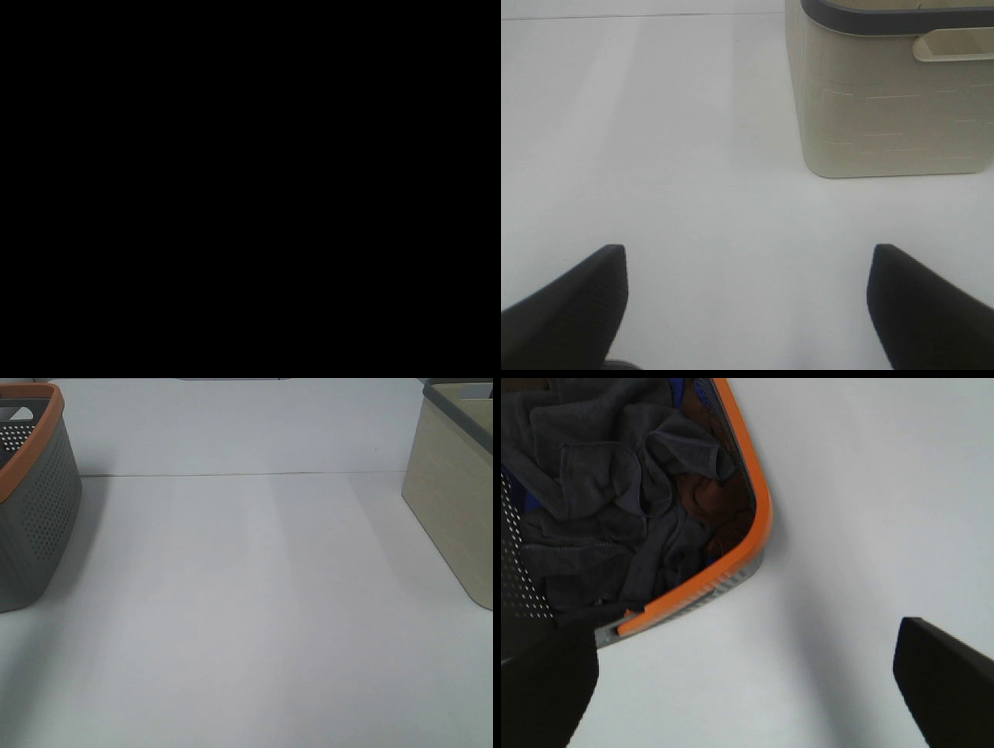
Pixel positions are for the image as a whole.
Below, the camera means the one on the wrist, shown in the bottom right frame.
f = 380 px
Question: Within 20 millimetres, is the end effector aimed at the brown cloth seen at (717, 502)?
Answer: Nope

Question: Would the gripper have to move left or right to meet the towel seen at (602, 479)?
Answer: left

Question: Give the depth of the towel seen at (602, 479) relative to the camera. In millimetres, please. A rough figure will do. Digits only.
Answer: 390

